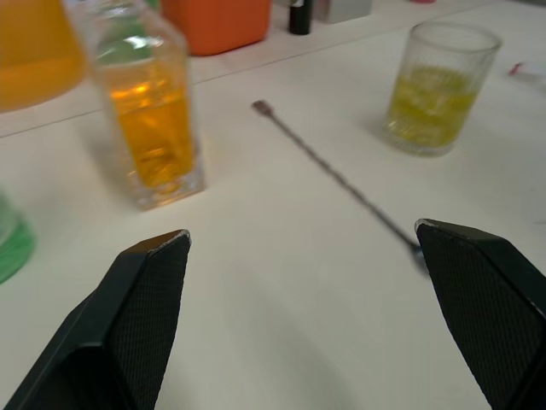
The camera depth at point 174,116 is 218 millimeters.
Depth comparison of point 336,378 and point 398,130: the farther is point 398,130.
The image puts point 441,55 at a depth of 253 millimeters.
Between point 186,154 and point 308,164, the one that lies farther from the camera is point 308,164.
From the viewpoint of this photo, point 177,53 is 204 millimeters away.
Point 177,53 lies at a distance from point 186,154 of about 67 millimeters.
